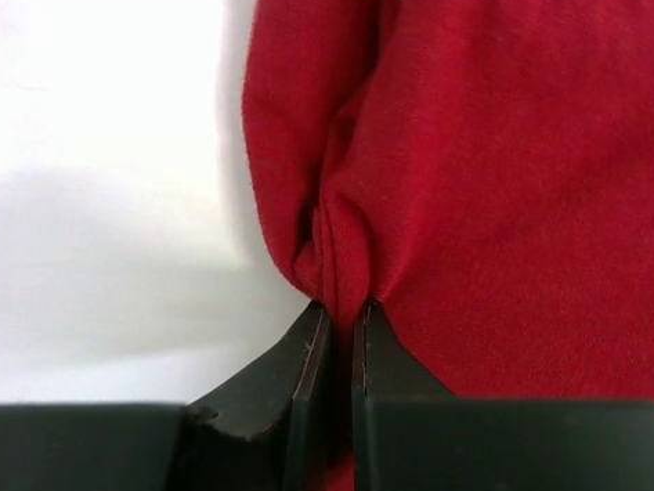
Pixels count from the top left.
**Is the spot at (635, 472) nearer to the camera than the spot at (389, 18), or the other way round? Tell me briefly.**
Closer: the spot at (635, 472)

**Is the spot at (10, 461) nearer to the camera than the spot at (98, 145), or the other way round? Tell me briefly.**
Closer: the spot at (10, 461)

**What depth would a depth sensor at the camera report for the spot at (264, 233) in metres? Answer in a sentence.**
It's 0.151 meters away.

